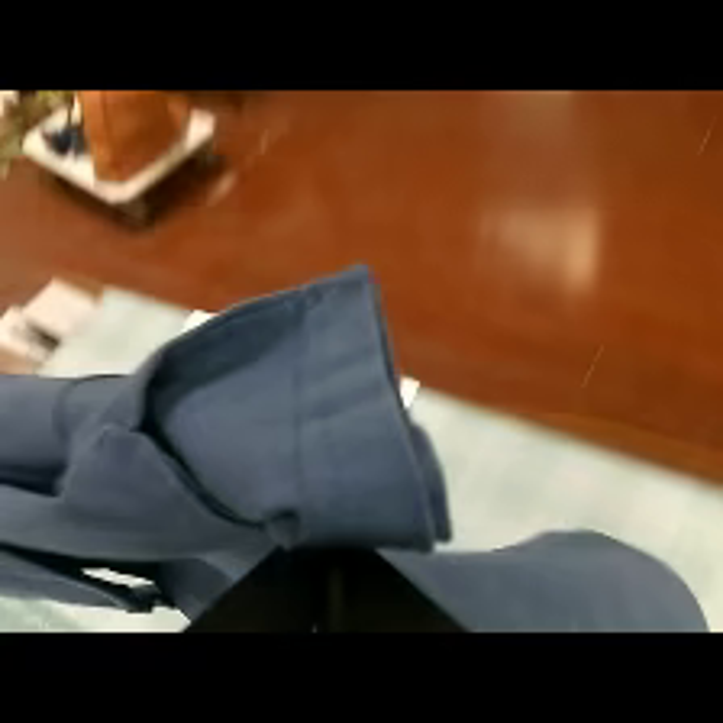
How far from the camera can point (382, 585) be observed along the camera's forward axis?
0.150 metres

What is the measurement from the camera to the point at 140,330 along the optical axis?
96.8cm

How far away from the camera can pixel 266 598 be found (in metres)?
0.143

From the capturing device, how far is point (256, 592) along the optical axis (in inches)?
5.77

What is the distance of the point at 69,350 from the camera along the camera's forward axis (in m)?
0.984

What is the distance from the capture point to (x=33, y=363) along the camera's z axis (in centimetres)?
98.7

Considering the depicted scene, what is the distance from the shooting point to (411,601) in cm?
14.4

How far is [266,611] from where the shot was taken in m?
0.137
